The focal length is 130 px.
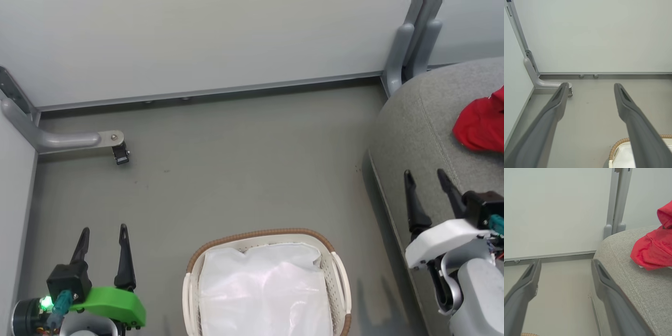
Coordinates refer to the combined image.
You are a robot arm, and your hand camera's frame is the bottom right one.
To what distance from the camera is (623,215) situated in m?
0.627

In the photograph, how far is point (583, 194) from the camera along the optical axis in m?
0.529

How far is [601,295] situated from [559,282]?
0.568 metres

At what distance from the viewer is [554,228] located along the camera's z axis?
59.0 centimetres

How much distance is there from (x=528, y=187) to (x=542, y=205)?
8.8 centimetres

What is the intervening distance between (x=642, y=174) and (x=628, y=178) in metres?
0.054

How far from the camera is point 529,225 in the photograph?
21.82 inches

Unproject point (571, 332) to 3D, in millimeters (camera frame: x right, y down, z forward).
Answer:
(-58, 292, 450)

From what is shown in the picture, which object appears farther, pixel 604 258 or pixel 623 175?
pixel 623 175

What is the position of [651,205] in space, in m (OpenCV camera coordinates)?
(0.281, -0.207, 0.626)

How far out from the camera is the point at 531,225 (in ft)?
1.824

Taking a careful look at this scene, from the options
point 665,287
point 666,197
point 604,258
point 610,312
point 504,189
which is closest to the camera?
point 610,312

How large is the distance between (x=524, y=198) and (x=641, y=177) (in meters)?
0.478

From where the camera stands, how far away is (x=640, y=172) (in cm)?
52.7

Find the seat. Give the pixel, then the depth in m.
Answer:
(643, 293), 0.235 m

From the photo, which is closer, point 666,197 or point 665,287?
point 665,287

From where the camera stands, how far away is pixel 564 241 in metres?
0.648

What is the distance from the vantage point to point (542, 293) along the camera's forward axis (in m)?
0.563
